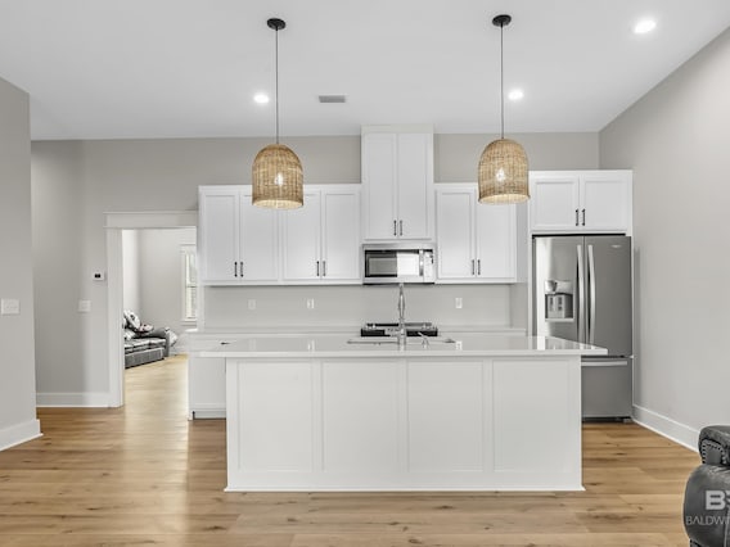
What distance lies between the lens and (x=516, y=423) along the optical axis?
113 inches

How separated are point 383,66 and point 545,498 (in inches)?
122

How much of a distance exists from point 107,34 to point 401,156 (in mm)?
2659

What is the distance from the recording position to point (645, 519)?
2511mm

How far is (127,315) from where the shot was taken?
8971mm

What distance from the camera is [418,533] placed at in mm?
2405

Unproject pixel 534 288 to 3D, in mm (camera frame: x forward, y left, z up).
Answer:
(4509, -1537, -134)

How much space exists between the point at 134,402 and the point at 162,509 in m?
3.16

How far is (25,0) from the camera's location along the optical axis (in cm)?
295

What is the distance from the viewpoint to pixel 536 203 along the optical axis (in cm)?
462

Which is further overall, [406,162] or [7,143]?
[406,162]

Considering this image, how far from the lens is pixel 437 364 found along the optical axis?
9.59ft

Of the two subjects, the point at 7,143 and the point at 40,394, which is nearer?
the point at 7,143

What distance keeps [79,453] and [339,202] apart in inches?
120

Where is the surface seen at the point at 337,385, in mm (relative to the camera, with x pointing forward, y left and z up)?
(2940, 160, -658)

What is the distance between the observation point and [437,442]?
2.90 meters

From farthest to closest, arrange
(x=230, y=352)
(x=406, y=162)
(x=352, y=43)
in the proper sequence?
(x=406, y=162) > (x=352, y=43) > (x=230, y=352)

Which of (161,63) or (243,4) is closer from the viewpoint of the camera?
(243,4)

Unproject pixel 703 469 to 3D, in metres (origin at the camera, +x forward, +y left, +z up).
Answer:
(1.77, -1.22, -0.71)

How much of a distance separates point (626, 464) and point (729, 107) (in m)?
2.47

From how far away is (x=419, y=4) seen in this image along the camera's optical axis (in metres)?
2.93

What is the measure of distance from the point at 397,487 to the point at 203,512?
3.51 ft

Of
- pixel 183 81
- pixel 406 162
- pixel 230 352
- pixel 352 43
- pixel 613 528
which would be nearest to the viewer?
pixel 613 528
